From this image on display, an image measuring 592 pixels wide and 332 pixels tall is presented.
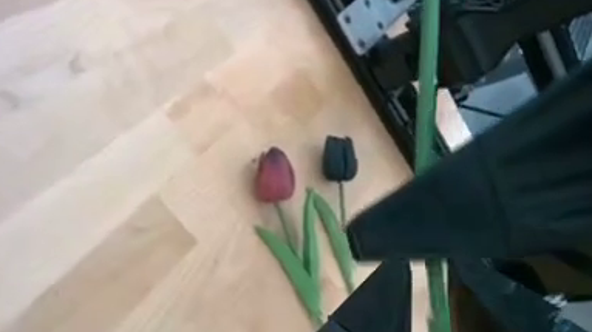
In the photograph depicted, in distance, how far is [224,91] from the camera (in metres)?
0.458

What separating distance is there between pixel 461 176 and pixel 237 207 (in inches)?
12.98

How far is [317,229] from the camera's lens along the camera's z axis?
0.494m

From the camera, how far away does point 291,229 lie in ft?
1.542

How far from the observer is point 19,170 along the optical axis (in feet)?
1.098

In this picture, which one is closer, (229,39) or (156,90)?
(156,90)

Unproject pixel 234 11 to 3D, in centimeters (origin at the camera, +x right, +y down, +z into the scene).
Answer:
(-5.4, -14.3, 48.9)

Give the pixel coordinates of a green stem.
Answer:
[425,96]

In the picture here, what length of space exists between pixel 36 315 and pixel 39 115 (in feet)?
0.411

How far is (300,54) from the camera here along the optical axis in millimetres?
540

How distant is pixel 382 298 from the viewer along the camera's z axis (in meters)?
0.079

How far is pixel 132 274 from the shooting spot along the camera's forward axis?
0.363 metres

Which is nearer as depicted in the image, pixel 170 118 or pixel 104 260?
pixel 104 260

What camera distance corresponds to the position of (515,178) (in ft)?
0.389

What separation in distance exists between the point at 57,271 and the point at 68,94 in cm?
11.7

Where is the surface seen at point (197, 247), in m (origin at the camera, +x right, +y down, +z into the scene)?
(-0.074, 0.064, 0.402)

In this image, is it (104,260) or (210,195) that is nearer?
(104,260)

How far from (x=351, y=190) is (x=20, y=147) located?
0.311 meters
